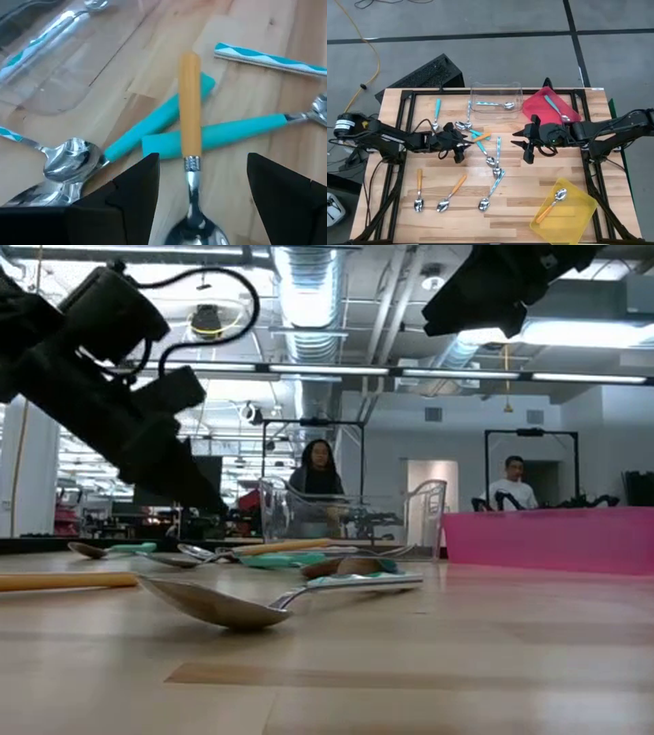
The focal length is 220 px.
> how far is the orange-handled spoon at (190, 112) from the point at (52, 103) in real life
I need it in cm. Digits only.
13.6
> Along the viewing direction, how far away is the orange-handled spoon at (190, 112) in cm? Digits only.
16.2
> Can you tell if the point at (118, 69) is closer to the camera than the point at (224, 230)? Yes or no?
no
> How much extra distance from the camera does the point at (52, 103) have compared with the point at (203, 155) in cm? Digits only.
5.4
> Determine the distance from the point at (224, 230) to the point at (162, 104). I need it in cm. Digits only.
10.4
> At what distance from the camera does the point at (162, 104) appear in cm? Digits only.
18.4
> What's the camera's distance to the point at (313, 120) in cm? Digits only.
16.6
